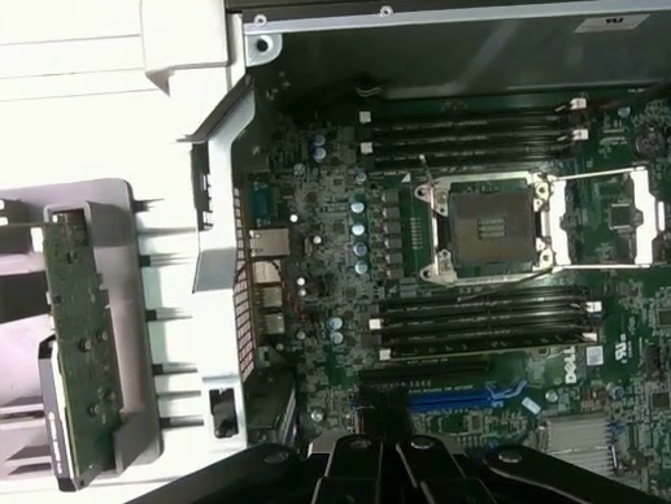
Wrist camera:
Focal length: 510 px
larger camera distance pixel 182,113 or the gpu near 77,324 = the gpu near 77,324
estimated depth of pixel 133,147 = 372 mm
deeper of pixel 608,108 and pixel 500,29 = pixel 608,108
